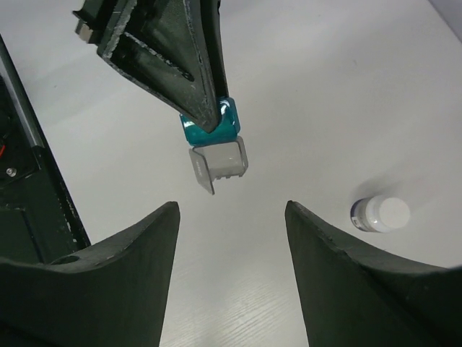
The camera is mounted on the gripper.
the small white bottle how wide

approx. 48 millimetres

